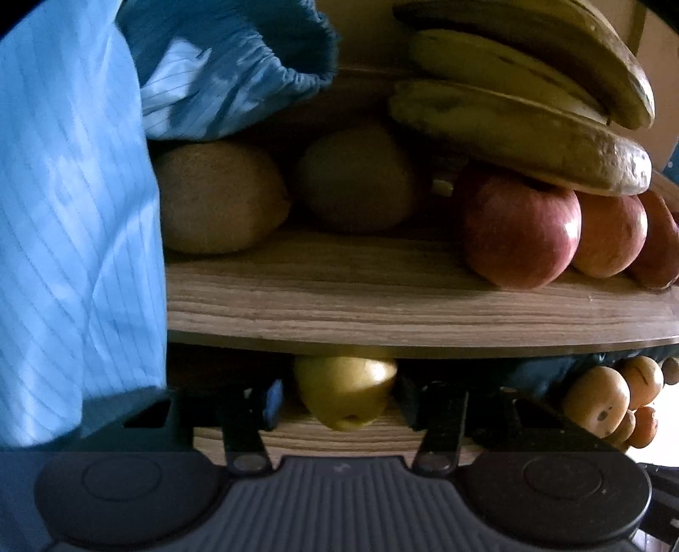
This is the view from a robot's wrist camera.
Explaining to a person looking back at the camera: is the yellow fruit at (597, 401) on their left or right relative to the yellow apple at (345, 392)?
left
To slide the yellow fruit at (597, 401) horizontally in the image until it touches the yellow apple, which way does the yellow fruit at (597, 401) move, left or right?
left
